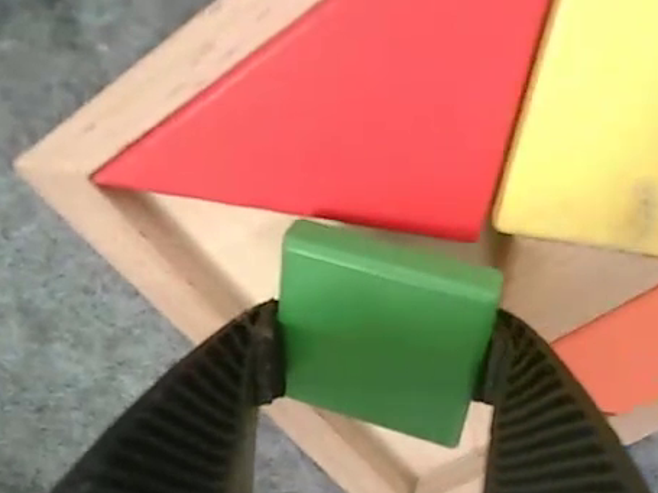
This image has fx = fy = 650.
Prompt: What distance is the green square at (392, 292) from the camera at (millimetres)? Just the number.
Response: 105

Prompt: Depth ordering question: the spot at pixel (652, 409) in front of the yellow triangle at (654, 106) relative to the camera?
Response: no

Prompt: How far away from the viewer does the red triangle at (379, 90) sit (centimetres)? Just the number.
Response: 10.9

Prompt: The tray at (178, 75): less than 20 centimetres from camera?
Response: yes

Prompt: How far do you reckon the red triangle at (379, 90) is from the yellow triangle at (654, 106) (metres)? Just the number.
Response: 0.046

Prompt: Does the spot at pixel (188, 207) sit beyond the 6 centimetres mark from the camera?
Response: yes

